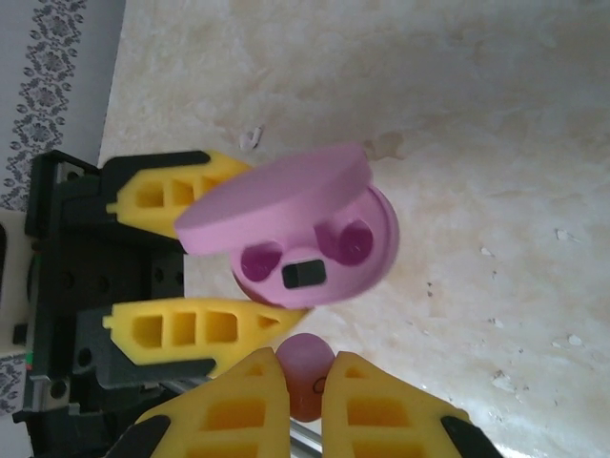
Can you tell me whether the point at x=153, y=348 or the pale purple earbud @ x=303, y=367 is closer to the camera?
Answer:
The pale purple earbud @ x=303, y=367, by the look of it.
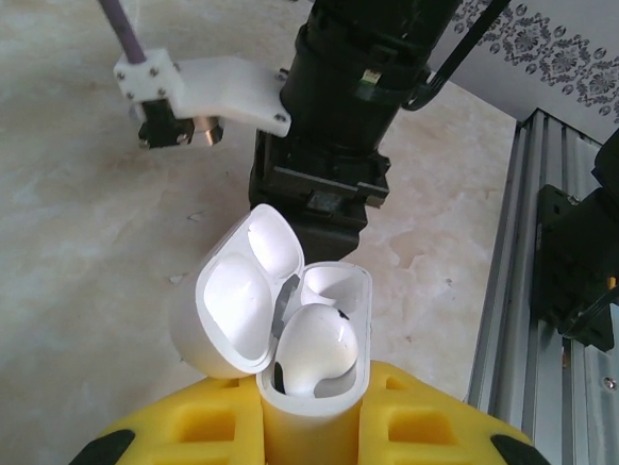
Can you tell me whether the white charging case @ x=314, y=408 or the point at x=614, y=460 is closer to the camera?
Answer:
The white charging case @ x=314, y=408, by the look of it.
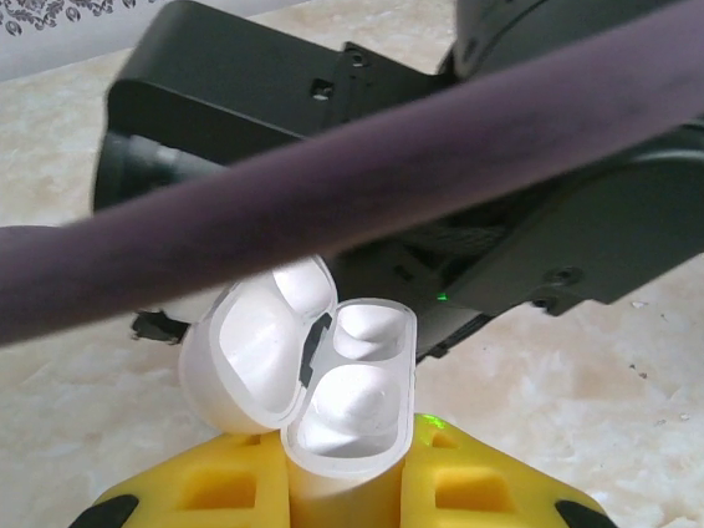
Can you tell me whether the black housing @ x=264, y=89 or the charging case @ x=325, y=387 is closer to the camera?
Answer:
The charging case, by the look of it.
